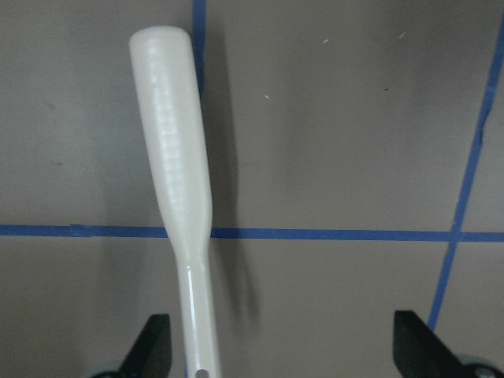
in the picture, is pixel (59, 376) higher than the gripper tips No.
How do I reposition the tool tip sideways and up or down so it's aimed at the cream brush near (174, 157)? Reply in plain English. Correction is 64 millimetres left and 72 millimetres up.
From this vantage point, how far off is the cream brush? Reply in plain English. The camera is 239 millimetres from the cream brush.
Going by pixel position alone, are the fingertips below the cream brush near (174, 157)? Yes.
